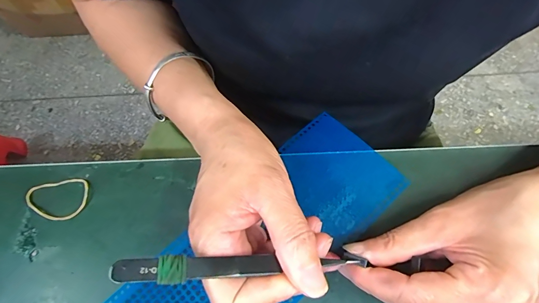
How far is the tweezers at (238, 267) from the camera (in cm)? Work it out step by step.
Opposite edges: (110, 267), (366, 266)
Actual size across the view ≈ 13.1 cm
Size in pixels = √((366 − 110)² + (267 − 266)²) = 256 px
Focal length ≈ 330 px
Distance from the camera = focal length × actual size / size in pixels = 330 × 13.1 / 256 = 16.9 cm
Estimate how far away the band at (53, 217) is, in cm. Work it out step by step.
Opposite edges: (25, 200), (90, 188)
Actual size across the view ≈ 5.0 cm
Size in pixels = √((90 − 25)² + (200 − 188)²) = 66 px
Distance from the camera = focal length × actual size / size in pixels = 330 × 5.0 / 66 = 25.0 cm
